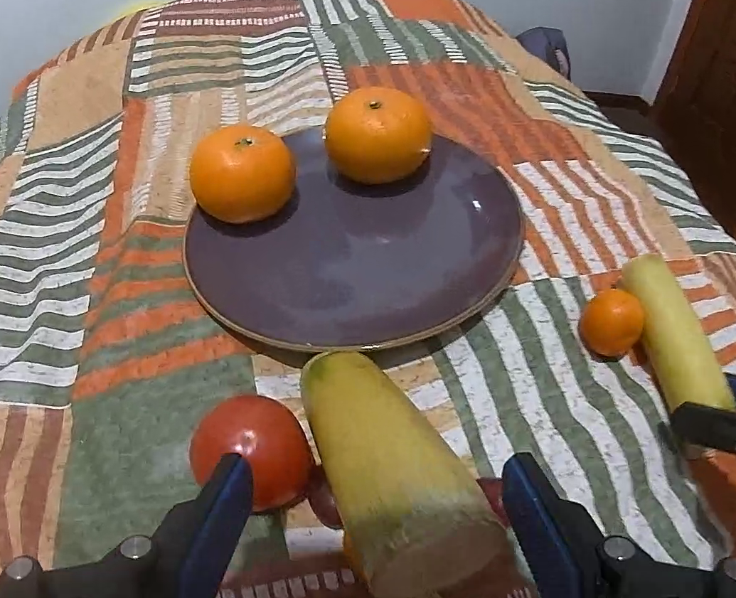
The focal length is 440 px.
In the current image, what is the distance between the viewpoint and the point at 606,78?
162.0cm

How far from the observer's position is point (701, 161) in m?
1.489

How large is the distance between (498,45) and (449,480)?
1.792 ft

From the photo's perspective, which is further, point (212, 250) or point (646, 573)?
point (212, 250)

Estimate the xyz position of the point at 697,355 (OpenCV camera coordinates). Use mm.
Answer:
(159, 23, 167)

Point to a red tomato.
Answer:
(250, 449)

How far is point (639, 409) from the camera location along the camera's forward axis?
17.5 cm

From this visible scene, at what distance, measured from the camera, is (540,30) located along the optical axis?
115.9 cm

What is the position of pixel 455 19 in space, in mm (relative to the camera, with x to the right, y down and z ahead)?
(111, -375, 488)

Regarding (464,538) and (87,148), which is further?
(87,148)

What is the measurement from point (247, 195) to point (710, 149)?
6.805 feet

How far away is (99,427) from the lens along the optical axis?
7.05 inches

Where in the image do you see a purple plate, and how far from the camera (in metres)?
[377,280], 0.226 metres

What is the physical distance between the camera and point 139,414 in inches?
7.16

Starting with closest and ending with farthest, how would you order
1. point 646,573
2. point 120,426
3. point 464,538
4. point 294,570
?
1. point 646,573
2. point 464,538
3. point 294,570
4. point 120,426

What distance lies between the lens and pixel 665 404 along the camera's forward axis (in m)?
0.177

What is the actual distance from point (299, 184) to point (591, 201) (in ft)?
0.637

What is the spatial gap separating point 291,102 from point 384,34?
6.59 inches

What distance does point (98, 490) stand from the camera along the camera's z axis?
6.17 inches
